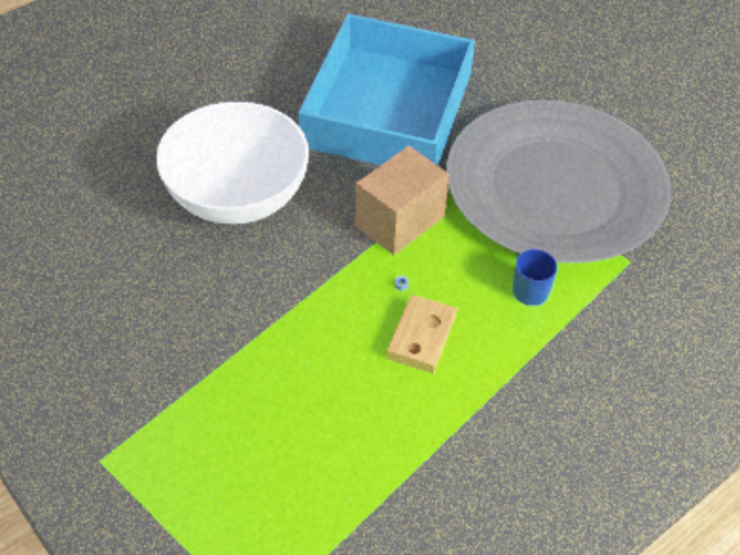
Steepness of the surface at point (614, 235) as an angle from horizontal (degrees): 18
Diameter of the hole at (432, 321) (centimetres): 1.7
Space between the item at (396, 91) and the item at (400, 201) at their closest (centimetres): 2.7
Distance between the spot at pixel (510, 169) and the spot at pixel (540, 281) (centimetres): 19.7
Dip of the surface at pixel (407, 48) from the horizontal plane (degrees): 90
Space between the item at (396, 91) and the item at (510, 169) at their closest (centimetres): 1.1
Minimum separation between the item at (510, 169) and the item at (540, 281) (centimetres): 0.9
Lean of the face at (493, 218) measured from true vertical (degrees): 72
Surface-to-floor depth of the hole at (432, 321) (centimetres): 0.7
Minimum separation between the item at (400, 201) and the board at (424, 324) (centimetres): 6.4
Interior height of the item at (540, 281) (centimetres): 3.5
